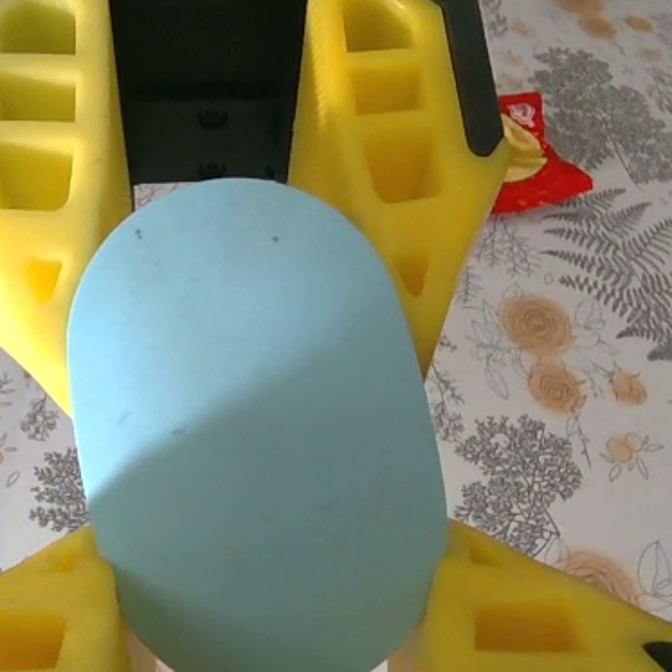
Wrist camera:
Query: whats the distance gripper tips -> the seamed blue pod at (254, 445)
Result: Right now, the seamed blue pod at (254, 445) is 3 centimeters from the gripper tips.
